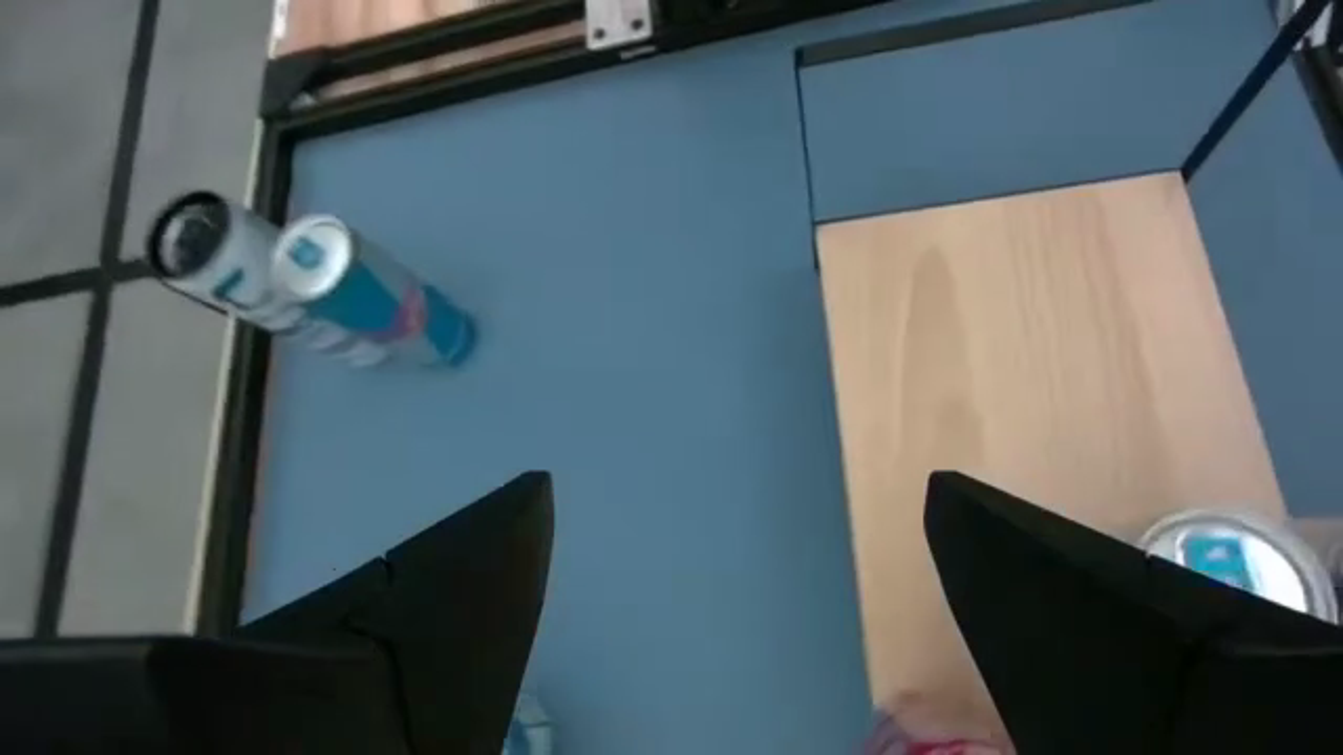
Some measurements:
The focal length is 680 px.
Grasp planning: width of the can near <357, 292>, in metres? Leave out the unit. 0.049
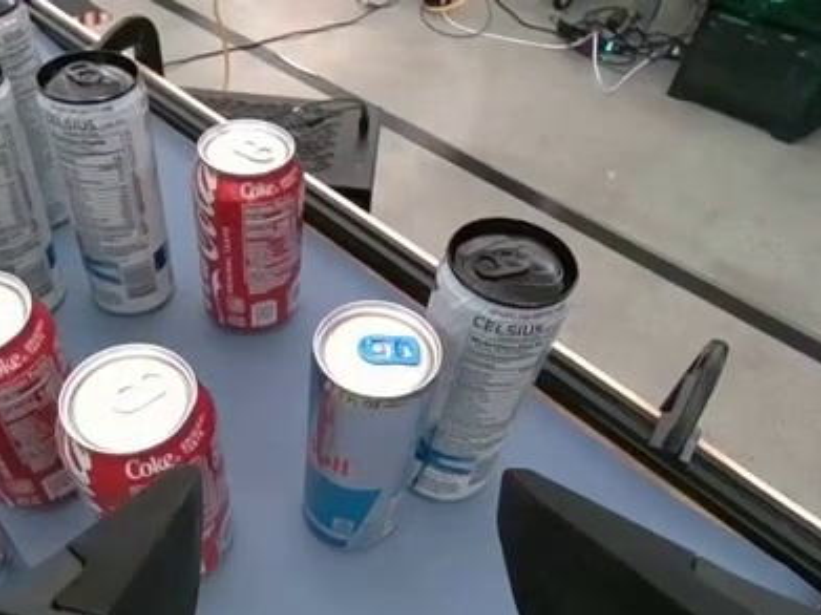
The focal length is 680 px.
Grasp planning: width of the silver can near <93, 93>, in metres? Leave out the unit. 0.051
